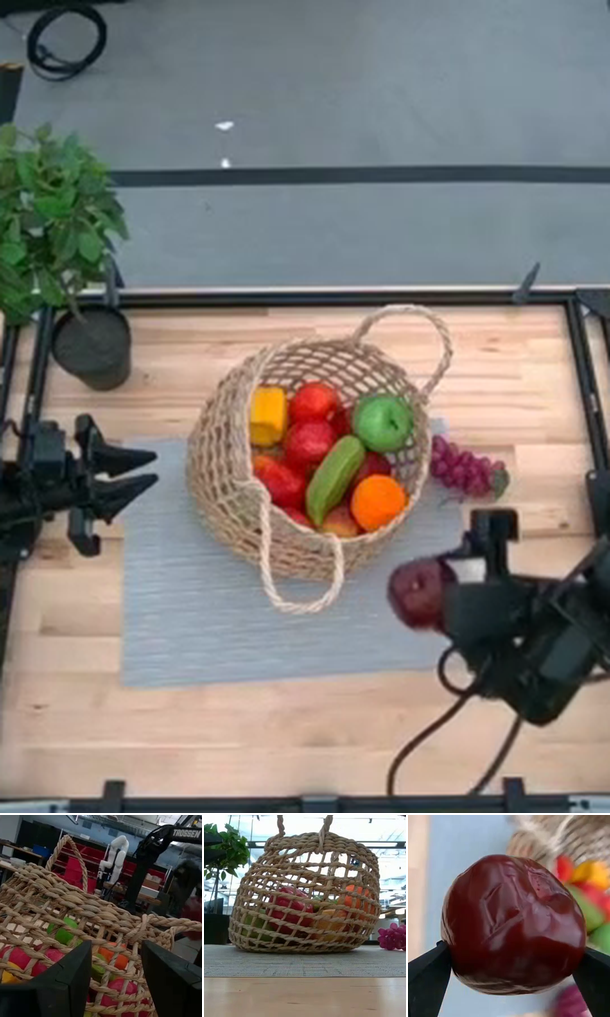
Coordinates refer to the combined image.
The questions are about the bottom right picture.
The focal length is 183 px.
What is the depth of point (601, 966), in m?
0.08
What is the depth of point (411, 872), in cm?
33.4
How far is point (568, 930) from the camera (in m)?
0.08
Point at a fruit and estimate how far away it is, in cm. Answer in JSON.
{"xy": [454, 954], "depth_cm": 9.2}
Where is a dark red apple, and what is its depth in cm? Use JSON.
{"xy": [513, 924], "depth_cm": 7.7}
